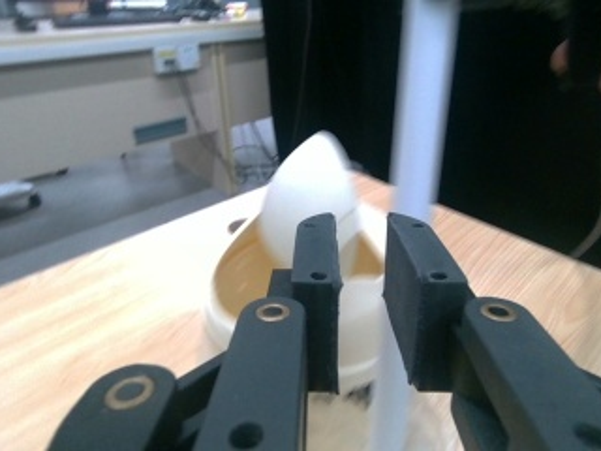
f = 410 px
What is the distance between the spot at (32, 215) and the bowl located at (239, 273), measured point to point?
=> 1.91 m.
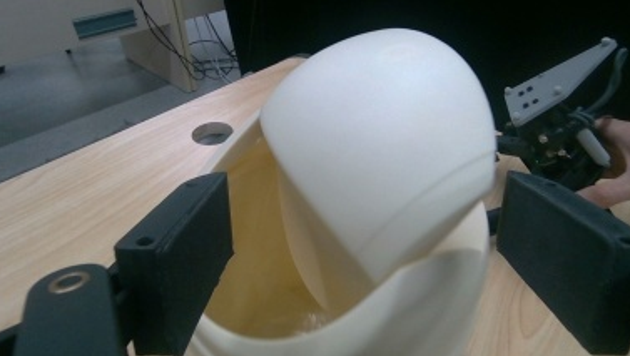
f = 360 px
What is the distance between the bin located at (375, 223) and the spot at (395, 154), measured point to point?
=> 0.02 m.
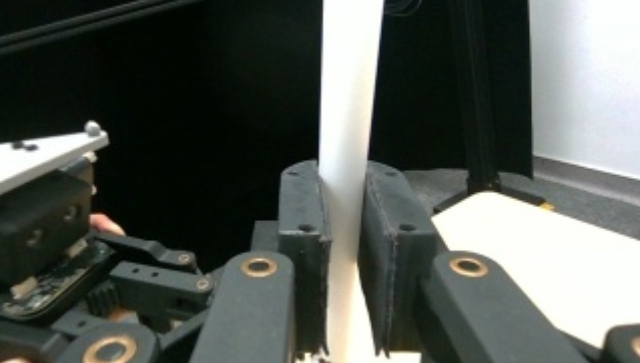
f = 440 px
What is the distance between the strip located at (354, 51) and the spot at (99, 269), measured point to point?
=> 0.16 m.
